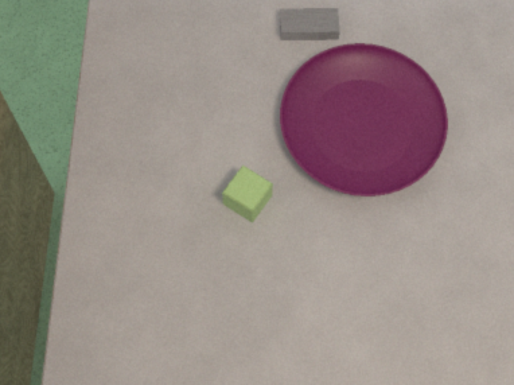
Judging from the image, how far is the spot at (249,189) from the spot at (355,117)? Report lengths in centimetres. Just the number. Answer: 15.3
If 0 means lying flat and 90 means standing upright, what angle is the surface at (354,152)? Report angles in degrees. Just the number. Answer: 0
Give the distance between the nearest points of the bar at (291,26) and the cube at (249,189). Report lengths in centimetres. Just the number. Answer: 16.9
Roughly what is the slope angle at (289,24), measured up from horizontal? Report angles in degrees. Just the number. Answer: 1
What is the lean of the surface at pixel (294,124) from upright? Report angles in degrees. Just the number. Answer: 63
